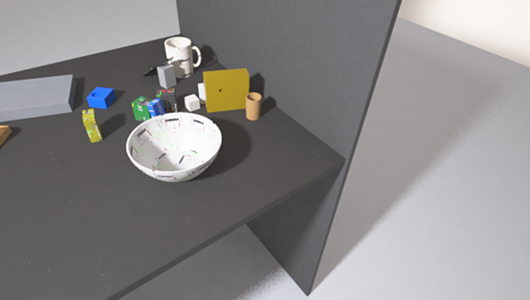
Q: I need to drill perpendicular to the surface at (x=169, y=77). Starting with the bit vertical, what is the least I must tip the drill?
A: 90 degrees.
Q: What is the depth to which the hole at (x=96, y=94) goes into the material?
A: 0.8 cm.
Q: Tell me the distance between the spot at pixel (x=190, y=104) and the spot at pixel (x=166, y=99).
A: 8.4 cm.
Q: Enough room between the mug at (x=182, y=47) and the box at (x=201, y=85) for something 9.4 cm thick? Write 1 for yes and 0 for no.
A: 1
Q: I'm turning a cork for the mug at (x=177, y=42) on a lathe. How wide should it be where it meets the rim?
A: 8.9 cm.
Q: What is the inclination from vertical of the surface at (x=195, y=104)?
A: 1 degree.
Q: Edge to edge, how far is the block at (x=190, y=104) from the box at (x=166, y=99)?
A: 2.8 cm.
